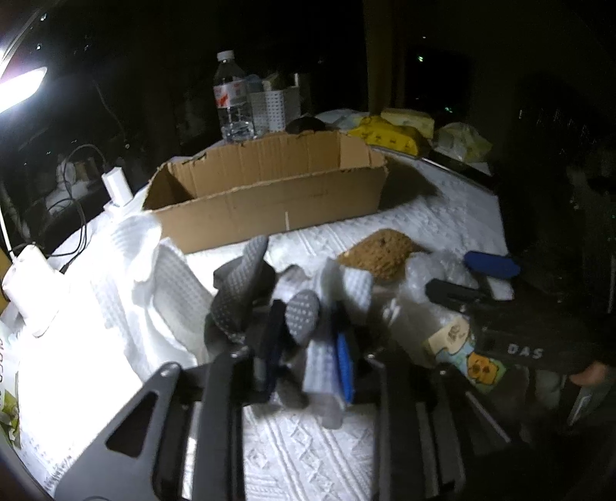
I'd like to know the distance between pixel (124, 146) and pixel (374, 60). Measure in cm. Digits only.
84.5
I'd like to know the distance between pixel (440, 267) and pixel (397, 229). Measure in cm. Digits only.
9.8
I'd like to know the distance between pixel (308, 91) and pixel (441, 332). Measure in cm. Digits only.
64.4
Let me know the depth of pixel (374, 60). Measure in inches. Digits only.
25.3
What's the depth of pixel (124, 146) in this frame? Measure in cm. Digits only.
27.4
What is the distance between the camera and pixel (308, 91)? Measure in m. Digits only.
0.546
